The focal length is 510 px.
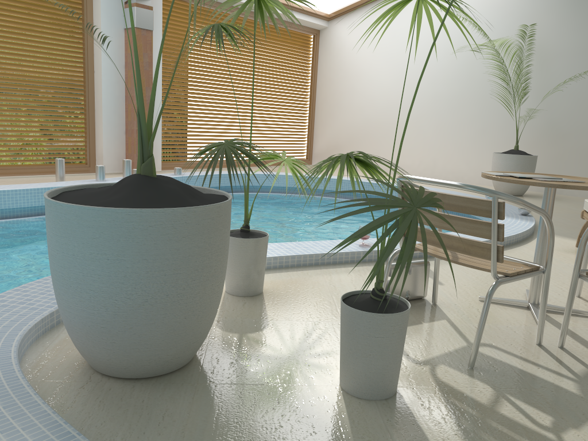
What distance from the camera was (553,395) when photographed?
1871 millimetres

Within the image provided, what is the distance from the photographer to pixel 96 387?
1759mm

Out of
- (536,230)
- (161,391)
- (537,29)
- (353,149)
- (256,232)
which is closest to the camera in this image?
(161,391)

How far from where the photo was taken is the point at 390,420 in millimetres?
1655

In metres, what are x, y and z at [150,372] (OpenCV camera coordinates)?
(-0.51, 0.54, 1.81)

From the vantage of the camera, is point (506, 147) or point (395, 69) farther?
point (395, 69)

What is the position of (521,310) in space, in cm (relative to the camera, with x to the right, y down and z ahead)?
(124, 49, 277)

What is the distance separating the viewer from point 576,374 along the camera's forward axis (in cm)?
205

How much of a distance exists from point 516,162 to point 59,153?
1369 centimetres

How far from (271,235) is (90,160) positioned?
3.92 metres

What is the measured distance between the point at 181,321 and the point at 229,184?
6634 millimetres

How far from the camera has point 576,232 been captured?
5148 millimetres

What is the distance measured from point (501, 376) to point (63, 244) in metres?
1.69

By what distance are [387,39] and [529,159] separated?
162 inches

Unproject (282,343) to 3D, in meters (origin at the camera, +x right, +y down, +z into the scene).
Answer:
(-0.05, 0.53, 2.19)

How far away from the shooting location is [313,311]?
2.58m

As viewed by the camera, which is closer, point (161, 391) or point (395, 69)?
point (161, 391)

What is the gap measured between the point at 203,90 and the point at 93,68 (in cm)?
232

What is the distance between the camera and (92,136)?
783 cm

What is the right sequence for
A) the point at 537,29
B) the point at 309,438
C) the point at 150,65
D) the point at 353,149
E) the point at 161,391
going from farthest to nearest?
the point at 353,149
the point at 537,29
the point at 150,65
the point at 161,391
the point at 309,438

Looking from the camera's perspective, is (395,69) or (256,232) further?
(395,69)

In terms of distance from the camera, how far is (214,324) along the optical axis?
7.71 ft

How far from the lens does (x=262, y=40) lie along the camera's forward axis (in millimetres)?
10471
